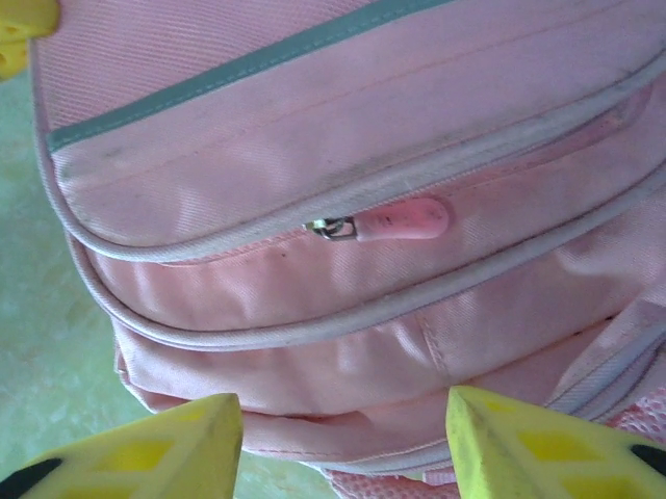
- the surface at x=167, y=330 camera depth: 14.7 cm
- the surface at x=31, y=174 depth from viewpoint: 32.6 cm
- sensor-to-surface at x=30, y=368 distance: 27.8 cm
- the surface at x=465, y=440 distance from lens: 8.1 cm
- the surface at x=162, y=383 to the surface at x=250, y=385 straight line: 3.5 cm
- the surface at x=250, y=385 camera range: 15.0 cm
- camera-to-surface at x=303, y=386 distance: 15.3 cm
